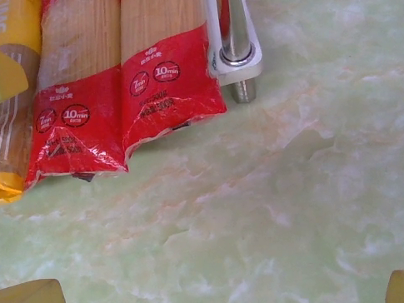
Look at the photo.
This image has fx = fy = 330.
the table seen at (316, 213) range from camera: 0.277 metres
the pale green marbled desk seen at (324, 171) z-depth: 0.291 metres
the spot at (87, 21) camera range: 0.301 metres
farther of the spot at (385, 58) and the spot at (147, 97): the spot at (385, 58)
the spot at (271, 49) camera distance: 0.362 metres
